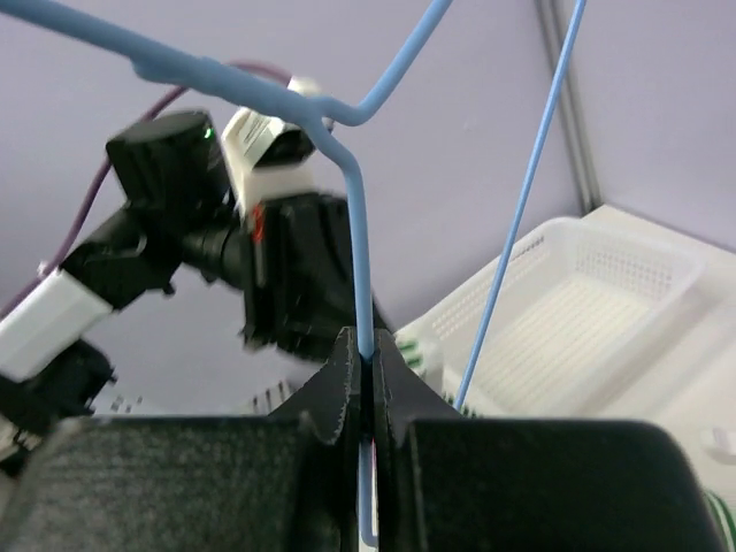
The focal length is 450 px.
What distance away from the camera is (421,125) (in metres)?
0.765

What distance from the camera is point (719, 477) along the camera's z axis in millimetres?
471

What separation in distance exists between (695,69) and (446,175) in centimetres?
38.2

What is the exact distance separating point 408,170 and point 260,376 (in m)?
0.487

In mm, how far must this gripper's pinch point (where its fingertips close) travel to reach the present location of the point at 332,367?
43

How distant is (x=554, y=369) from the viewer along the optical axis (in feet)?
2.156

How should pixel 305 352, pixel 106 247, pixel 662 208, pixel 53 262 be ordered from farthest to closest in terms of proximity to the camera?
1. pixel 662 208
2. pixel 53 262
3. pixel 106 247
4. pixel 305 352

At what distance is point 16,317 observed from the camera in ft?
1.266

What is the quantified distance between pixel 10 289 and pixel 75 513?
0.801 meters

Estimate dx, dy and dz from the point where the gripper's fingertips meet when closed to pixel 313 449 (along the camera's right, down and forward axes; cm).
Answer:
(-0.4, -0.4, -10.9)

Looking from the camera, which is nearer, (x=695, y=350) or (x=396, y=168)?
(x=695, y=350)

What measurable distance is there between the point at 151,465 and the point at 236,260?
10.67 inches

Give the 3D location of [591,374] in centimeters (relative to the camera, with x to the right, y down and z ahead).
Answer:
(26.9, 11.5, 55.0)

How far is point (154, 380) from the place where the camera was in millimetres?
818

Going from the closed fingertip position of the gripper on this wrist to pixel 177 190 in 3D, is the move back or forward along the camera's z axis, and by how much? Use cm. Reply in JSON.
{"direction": "forward", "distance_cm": 14.5}

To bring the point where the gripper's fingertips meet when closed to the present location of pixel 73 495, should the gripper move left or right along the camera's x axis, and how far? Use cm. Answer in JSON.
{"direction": "left", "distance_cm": 1.9}

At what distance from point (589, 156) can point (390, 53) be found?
0.445m

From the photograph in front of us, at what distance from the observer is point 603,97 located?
750mm

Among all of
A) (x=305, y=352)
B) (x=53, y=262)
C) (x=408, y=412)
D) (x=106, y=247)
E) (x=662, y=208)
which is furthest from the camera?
(x=662, y=208)

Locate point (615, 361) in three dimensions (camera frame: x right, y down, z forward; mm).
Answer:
(309, 102, 567)

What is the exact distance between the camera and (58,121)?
1.909 ft

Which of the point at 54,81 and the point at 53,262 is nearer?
the point at 53,262

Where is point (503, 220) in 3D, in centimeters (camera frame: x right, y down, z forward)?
(26.1, -12.2, 90.1)

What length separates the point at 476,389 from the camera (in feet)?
2.201

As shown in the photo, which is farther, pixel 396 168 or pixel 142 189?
pixel 396 168

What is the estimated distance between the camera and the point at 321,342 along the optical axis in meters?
0.285

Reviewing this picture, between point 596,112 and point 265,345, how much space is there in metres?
0.763
